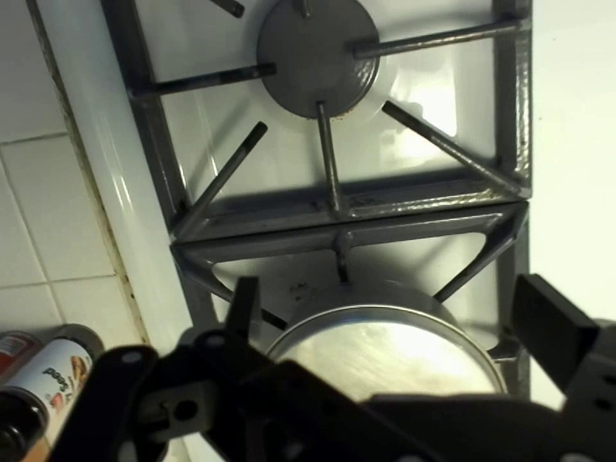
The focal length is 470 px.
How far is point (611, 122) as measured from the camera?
1.012ft

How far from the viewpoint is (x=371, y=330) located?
0.879 feet

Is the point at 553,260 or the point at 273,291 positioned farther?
the point at 273,291

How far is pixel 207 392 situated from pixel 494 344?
325 mm

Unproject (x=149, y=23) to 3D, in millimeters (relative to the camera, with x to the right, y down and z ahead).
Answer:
(-109, -142, 321)

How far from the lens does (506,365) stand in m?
0.381

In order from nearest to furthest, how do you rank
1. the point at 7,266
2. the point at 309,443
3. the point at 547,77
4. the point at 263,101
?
1. the point at 309,443
2. the point at 547,77
3. the point at 263,101
4. the point at 7,266

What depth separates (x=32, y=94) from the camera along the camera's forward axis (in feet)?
1.081

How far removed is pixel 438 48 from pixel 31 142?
0.298m

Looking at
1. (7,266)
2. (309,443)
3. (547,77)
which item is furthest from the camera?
(7,266)

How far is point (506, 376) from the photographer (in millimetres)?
386

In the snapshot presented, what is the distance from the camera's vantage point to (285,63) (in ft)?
1.007

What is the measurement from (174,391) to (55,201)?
11.80 inches

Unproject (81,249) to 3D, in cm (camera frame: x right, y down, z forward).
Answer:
(-17.8, 1.4, 36.7)

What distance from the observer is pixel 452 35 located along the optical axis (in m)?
0.274

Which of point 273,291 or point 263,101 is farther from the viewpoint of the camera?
point 273,291

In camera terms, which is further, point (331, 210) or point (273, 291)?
point (273, 291)

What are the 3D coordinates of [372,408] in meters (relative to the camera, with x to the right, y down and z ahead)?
(0.012, 0.034, 0.091)

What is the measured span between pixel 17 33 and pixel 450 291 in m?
0.347

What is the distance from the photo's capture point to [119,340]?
394mm

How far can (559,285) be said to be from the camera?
35.4cm

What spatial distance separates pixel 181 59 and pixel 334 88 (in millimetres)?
110
